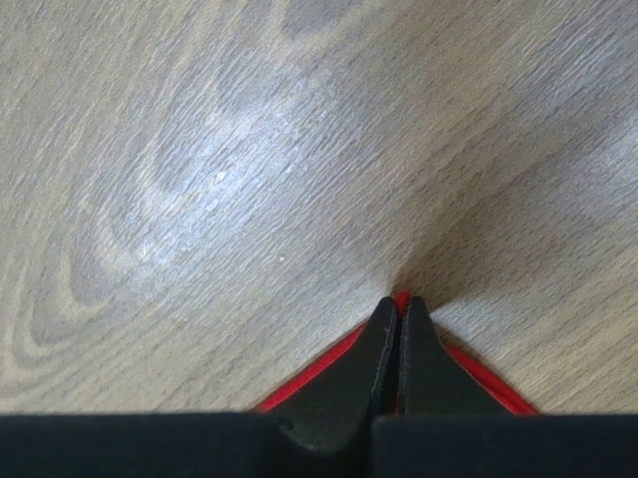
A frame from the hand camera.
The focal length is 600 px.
**is the surface at (420, 118) nearer to camera compared to the surface at (520, 396)**
yes

**is the surface at (515, 191) nearer to camera compared to the surface at (289, 273)**
yes

**is the surface at (183, 213) nearer to camera compared to the surface at (310, 95)**
no

**how far away is the surface at (526, 353) from the camera in this shot**
151 millimeters

**In the actual world, the surface at (289, 273) is how far from the surface at (183, 213)?**
29 millimeters

**how far the surface at (520, 396) from the surface at (310, 95)**
97 millimeters

**Find the real distance, not the image one, between the surface at (526, 353) and the surface at (515, 191).**
46 millimeters

